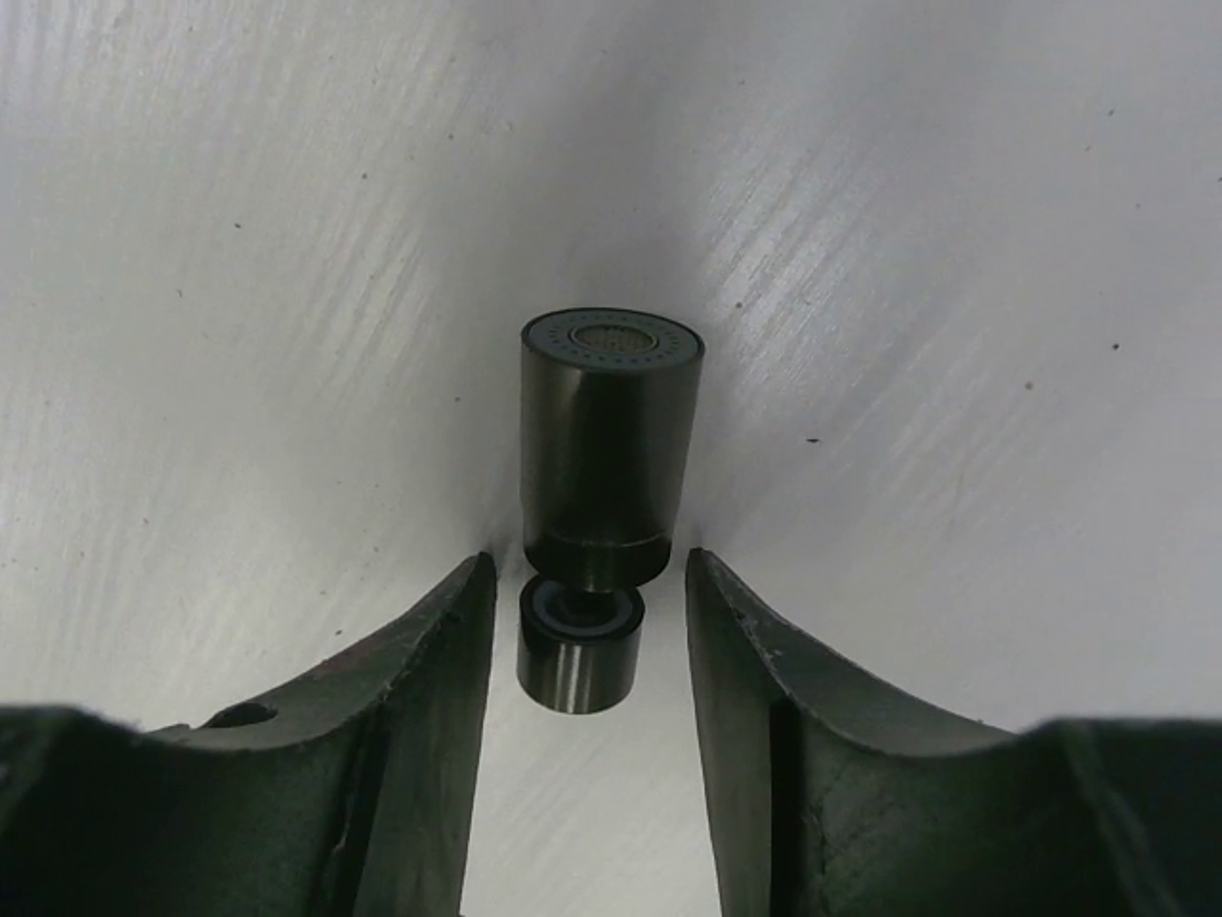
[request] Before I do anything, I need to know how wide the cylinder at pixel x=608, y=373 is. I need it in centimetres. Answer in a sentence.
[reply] In reality, the cylinder at pixel x=608, y=373 is 2.7 centimetres wide.
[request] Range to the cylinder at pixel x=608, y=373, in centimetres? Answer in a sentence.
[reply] In this image, the depth of the cylinder at pixel x=608, y=373 is roughly 10.7 centimetres.
